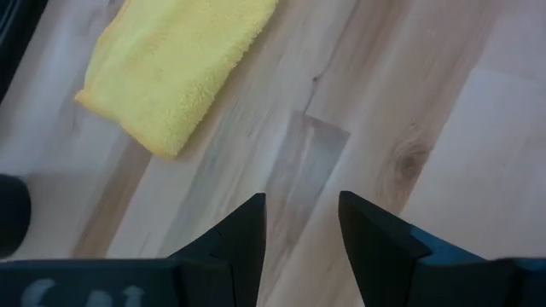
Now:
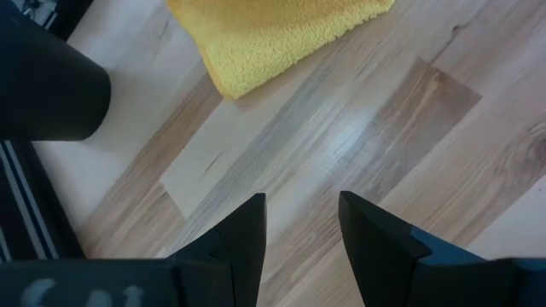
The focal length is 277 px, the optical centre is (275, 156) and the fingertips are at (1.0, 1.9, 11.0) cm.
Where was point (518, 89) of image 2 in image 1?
[374, 122]
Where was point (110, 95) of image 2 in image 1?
[30, 201]
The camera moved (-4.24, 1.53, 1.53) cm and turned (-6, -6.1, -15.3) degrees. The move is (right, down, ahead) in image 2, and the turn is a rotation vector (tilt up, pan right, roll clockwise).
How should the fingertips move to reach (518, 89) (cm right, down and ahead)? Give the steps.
In image 1: (374, 122)
Lens distortion: small
With the camera's turn undone = (374, 122) rotated by (6, 6.1, 15.3) degrees = (420, 123)
Parallax in x = 420 − 518 = -98 px
Pixels from centre = 420 − 275 = 145 px
Depth = (focal length × move right − pixels from centre × move ahead) / parallax = (277 × (-4.24) − 145 × 1.53) / (-98) = (-1174.48 − 221.85) / (-98) = -1396.33 / (-98) = 14.2 cm
Right of the camera ≈ 12.6 cm
Down from the camera ≈ -3.5 cm
Offset = (right, down, depth) − fingertips = (12.6, -3.5, 14.2) − (1.0, 1.9, 11.0) = (11.6, -5.4, 3.2) cm
Is that point where the fingertips would close? no
